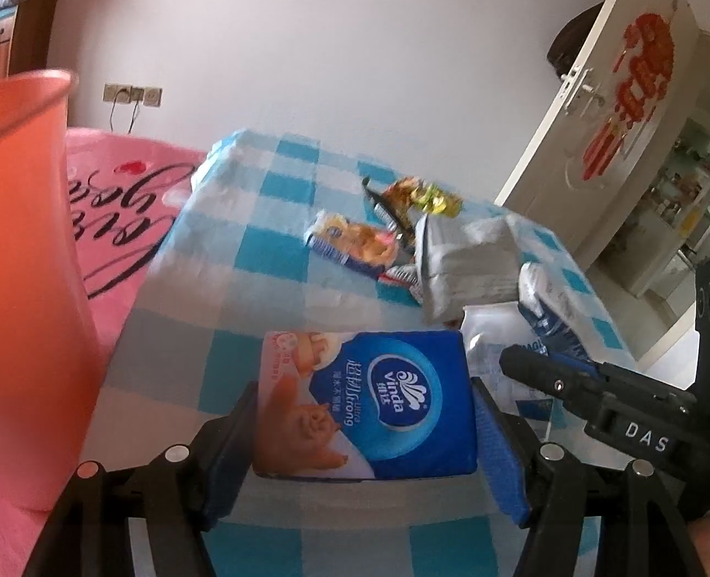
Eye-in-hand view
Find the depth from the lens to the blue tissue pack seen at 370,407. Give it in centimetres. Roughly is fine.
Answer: 10 centimeters.
